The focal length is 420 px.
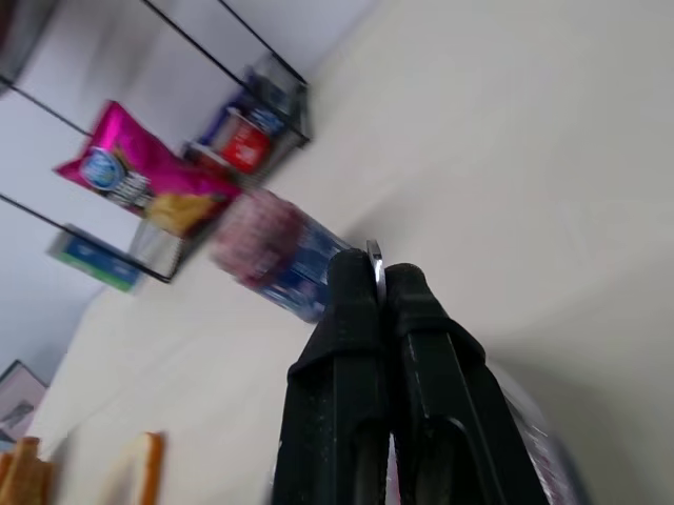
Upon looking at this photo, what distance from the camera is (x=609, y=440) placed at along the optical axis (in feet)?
0.427

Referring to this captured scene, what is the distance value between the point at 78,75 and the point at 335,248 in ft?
1.957

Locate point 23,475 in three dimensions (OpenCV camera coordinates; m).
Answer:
(-0.363, 0.259, 0.483)

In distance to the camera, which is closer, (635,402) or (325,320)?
(325,320)

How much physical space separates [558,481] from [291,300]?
0.168 m

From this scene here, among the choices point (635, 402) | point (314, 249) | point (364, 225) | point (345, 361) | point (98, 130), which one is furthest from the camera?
point (98, 130)

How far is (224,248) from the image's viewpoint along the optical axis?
25.3 centimetres

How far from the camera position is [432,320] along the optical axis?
0.070 meters

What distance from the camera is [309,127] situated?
50.5cm

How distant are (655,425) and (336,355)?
0.394 feet

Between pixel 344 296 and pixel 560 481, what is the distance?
0.093 meters

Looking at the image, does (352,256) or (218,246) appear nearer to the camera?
(352,256)

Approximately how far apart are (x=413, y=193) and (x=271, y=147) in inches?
12.07

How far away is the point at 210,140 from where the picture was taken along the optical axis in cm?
51.8

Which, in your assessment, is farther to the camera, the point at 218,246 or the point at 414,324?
the point at 218,246

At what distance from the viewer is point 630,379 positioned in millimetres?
136

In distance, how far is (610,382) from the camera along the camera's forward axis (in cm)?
13.9

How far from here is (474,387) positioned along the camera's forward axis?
64mm

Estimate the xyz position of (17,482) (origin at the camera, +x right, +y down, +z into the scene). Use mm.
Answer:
(-361, 261, 471)

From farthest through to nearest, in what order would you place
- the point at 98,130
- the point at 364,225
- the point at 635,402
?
the point at 98,130 → the point at 364,225 → the point at 635,402

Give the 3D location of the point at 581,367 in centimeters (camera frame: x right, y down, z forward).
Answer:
(8.9, 4.0, 14.8)

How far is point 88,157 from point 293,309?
15.32 inches

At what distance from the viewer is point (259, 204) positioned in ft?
0.813
